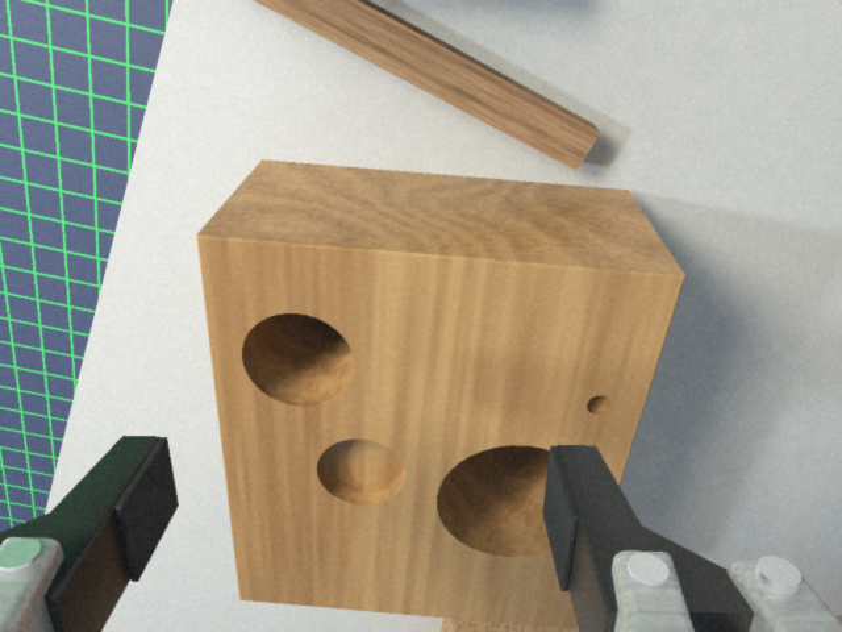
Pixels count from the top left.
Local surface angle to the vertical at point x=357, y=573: 90 deg
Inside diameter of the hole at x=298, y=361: 27mm
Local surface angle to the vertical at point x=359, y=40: 90 deg
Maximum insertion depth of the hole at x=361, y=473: 7mm
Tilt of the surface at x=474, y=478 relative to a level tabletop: 90 deg
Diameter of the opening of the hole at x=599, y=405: 6mm
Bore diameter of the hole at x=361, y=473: 23mm
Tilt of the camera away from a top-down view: 31 deg
